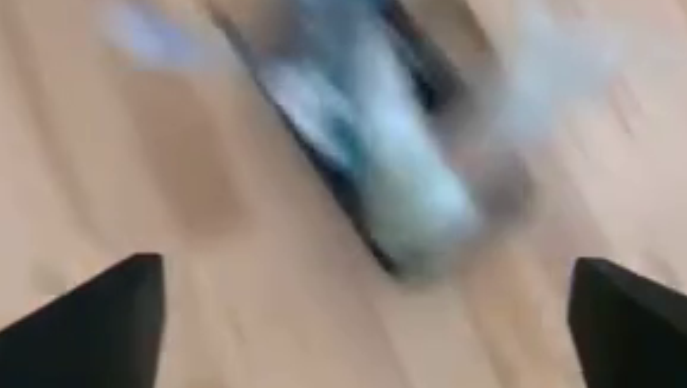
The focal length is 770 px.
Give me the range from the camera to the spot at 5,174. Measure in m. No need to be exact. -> About 0.47 m
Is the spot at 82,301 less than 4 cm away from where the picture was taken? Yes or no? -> No
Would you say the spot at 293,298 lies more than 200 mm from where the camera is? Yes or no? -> Yes
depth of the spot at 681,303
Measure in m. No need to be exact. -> About 0.09 m
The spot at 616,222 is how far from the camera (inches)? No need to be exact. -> About 17 in
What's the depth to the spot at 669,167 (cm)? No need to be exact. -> About 42 cm
